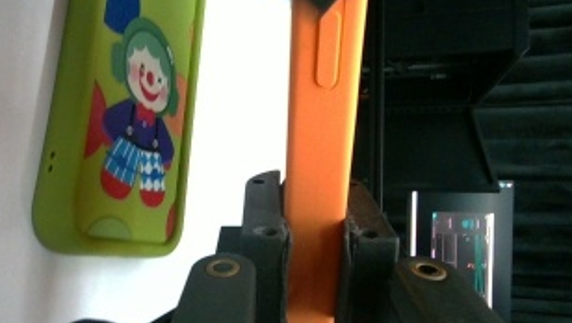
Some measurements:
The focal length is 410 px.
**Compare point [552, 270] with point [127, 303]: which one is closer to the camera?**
Point [127, 303]

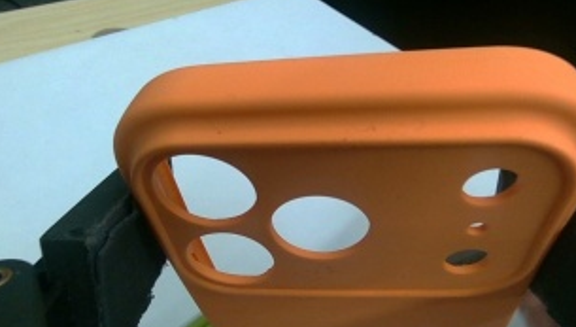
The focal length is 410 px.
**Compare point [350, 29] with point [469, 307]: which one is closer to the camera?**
Point [469, 307]

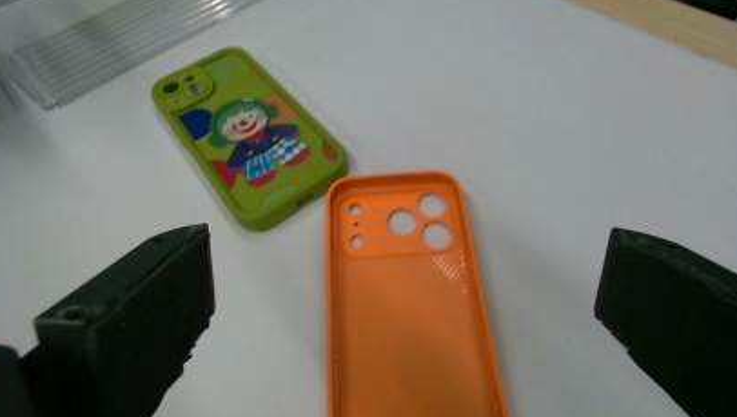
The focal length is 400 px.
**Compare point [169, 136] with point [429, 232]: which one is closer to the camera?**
Point [429, 232]

